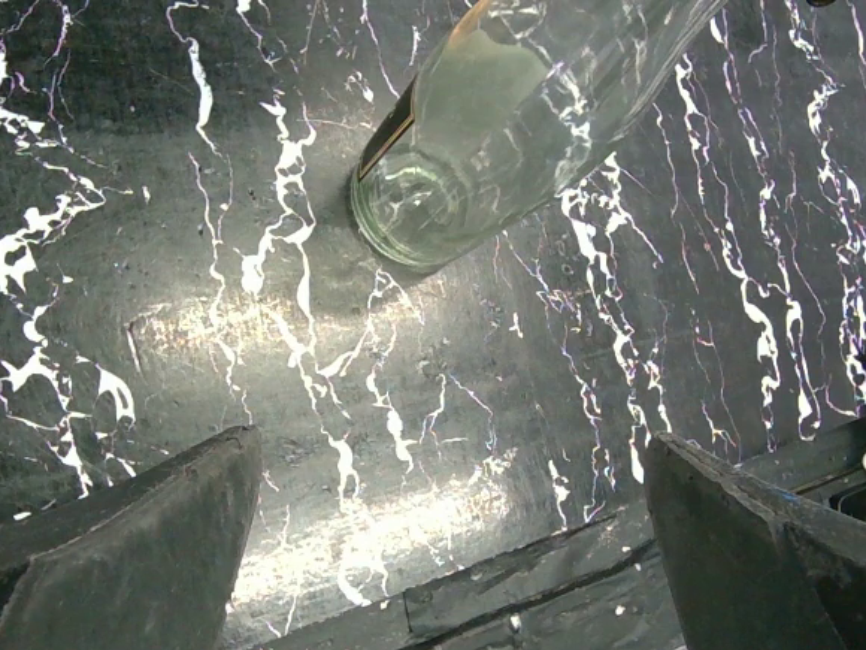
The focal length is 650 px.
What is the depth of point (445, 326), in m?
0.38
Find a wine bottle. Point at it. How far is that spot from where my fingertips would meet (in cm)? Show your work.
Where the fingertips would meet: pixel (449, 442), depth ≈ 14.9 cm
Wine bottle: pixel (535, 85), depth ≈ 22.6 cm
Forward = object depth − fingertip depth = 22.6 − 14.9 = 7.7 cm
Right of the fingertips ≈ 2.9 cm
Down from the fingertips ≈ -11.6 cm
Total distance = √(forward² + right² + down²) = √(7.7² + 2.9² + (-11.6)²) = 14.2 cm
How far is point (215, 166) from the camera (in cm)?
33.6
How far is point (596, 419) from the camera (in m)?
0.42
